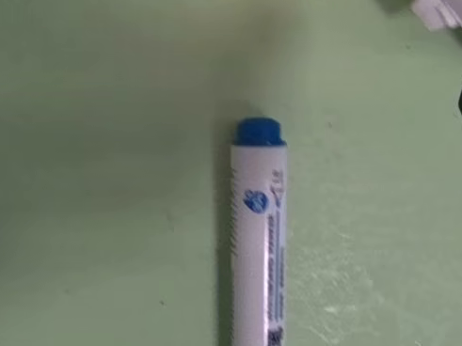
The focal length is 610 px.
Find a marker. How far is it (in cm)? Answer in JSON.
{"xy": [260, 148], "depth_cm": 17.2}
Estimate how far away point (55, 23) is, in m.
0.184
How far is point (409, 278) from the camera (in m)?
0.192
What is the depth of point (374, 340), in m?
0.191
